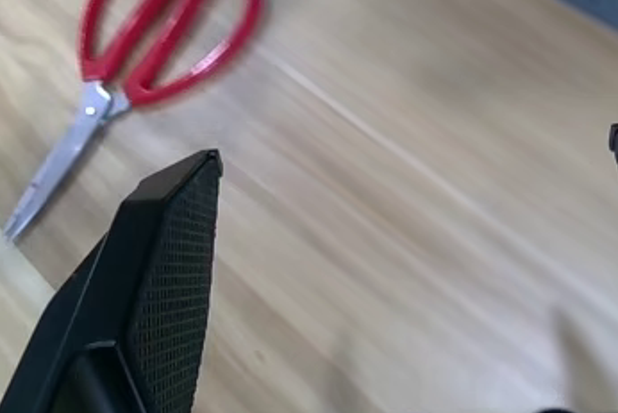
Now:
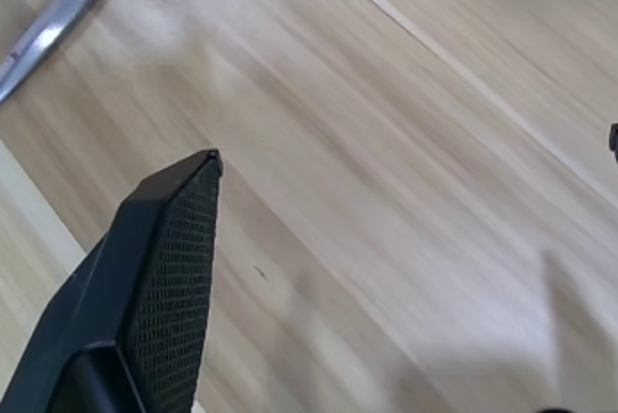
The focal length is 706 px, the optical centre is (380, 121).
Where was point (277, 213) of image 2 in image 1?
[269, 302]
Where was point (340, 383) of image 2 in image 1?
out of view
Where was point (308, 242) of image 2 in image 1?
[296, 325]
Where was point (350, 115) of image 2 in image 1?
[324, 211]
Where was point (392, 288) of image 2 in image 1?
[371, 358]
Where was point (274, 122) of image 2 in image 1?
[260, 223]
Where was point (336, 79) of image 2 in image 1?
[310, 181]
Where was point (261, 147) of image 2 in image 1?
[251, 246]
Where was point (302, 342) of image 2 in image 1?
[299, 412]
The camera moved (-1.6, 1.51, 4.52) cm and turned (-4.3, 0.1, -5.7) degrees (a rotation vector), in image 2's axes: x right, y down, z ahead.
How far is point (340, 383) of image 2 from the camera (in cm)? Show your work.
Same point in image 1: out of view, so can't triangulate
Depth by eye: about 22.2 cm
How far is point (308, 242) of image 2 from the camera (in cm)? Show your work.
Same point in image 1: (296, 325)
Lens distortion: small
Without the rotation = (296, 325) rotated by (4.3, -0.1, 5.7) degrees = (279, 260)
Shift in x = 279 - 308 = -29 px
Pixels from centre = 279 - 380 = -101 px
Depth = (focal length * move right - pixels from centre * move ahead) / shift = (706 * (-1.6) - (-101) * 4.52) / (-29) = (-1129.6 - (-456.52)) / (-29) = -673.08 / (-29) = 23.2 cm
